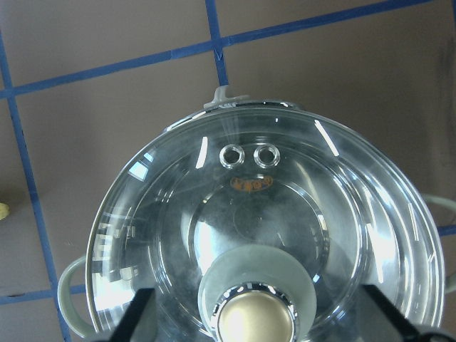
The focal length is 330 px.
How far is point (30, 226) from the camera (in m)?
0.384
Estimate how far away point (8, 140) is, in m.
0.378
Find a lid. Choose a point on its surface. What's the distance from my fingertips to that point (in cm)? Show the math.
Where the fingertips would meet: at (254, 292), depth ≈ 16.0 cm
Lid: at (314, 197), depth ≈ 29.2 cm
Forward = object depth - fingertip depth = 29.2 - 16.0 = 13.2 cm
Right of the fingertips ≈ 6.2 cm
Down from the fingertips ≈ -3.4 cm
Distance = √(forward² + right² + down²) = √(13.2² + 6.2² + (-3.4)²) = 15.0 cm
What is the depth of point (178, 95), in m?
0.355
